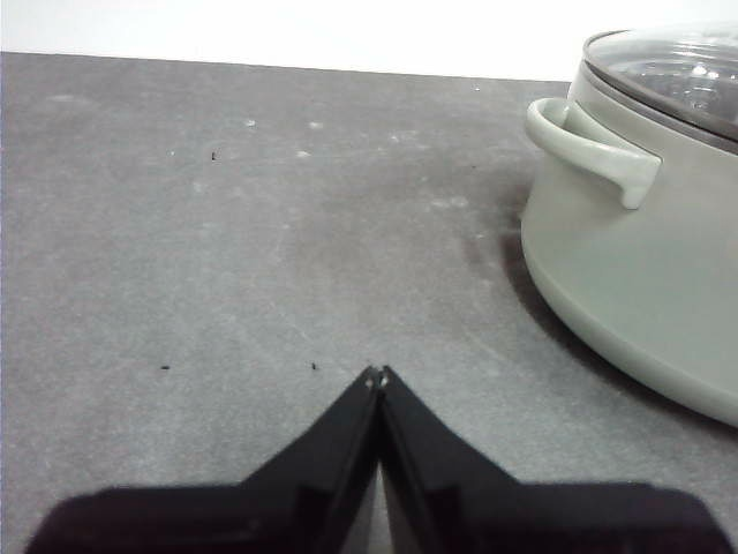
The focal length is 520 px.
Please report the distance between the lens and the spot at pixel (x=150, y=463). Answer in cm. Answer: 21.8 cm
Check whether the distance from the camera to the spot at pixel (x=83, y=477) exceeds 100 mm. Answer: yes
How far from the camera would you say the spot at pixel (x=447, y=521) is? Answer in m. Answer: 0.062 m
